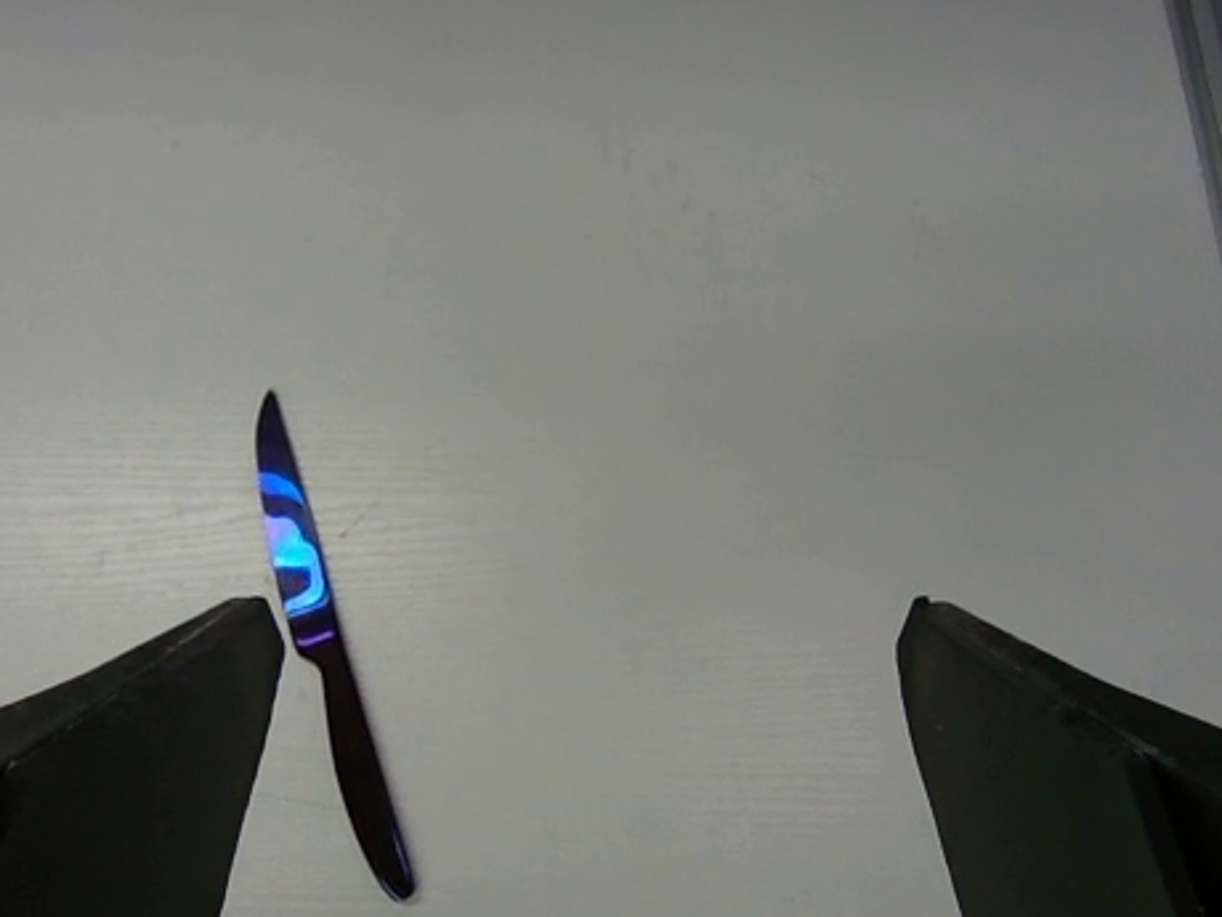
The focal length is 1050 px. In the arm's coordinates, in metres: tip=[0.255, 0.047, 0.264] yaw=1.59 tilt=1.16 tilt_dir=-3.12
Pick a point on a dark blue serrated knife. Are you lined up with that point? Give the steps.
Dark blue serrated knife: pixel (298, 554)
Spot straight below the gripper: (596, 741)
Gap right in the image ~ -0.121 m
Gap up in the image ~ 0.074 m
Image right, in the arm's axes = (cos(yaw), sin(yaw)) = (cos(1.59), sin(1.59)) = (-0.019, 1.000)
Image up, in the arm's axes = (-sin(yaw), cos(yaw)) = (-1.000, -0.019)
Move = gap right * image right + gap up * image up = -0.121 * (-0.019, 1.000) + 0.074 * (-1.000, -0.019) = (-0.072, -0.122) m
Goal = tip + move = (0.255, 0.047) + (-0.072, -0.122) = (0.183, -0.075) m
Distance to move = sqrt((-0.072)**2 + (-0.122)**2) = 0.142 m
Lined up (within 0.02 m)? 0.142 >= 0.02, so no
